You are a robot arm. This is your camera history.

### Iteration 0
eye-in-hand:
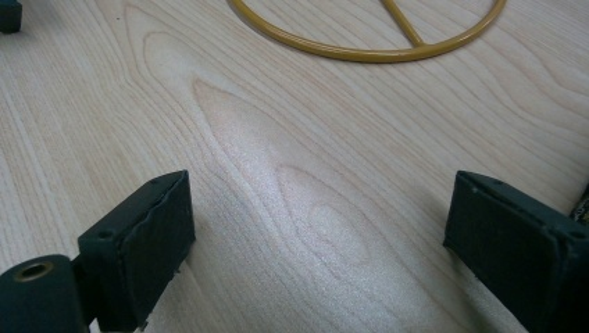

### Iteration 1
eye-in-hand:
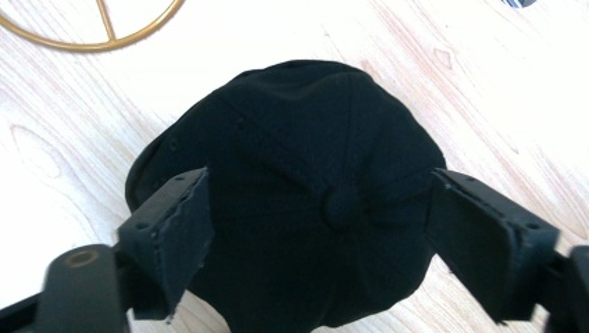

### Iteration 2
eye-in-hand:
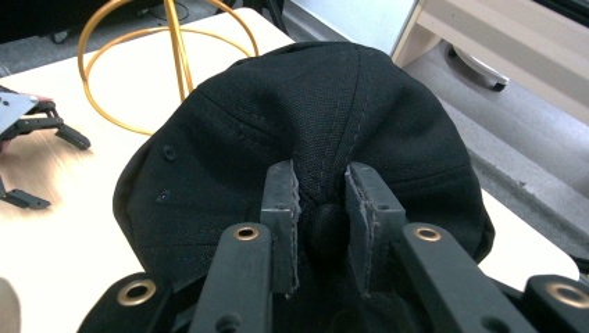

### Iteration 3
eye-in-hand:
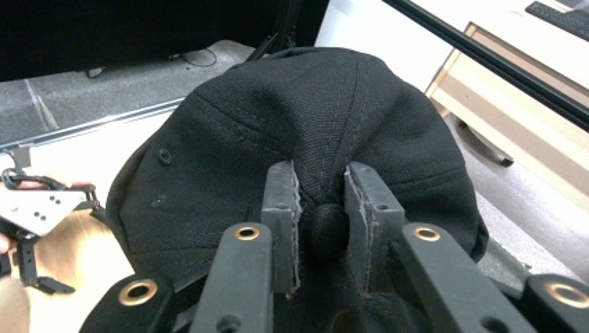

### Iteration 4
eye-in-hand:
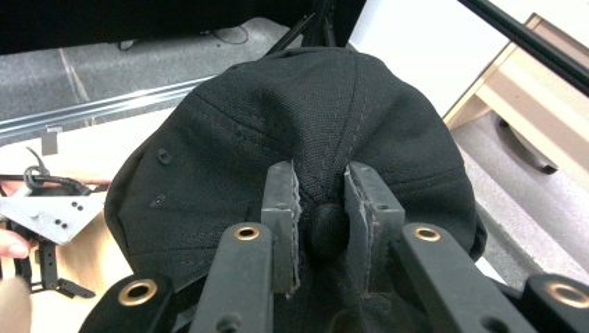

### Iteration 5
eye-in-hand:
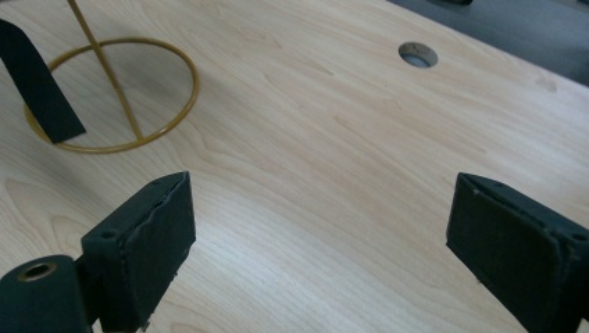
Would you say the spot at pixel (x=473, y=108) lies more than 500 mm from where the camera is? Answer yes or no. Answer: No
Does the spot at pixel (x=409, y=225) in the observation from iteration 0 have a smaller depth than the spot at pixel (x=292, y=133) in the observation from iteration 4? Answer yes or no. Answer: Yes
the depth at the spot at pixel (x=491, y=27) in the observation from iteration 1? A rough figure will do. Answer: 254 mm
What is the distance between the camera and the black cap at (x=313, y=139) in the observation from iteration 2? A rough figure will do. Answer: 113 mm
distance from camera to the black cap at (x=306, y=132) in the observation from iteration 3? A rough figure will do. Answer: 128 mm
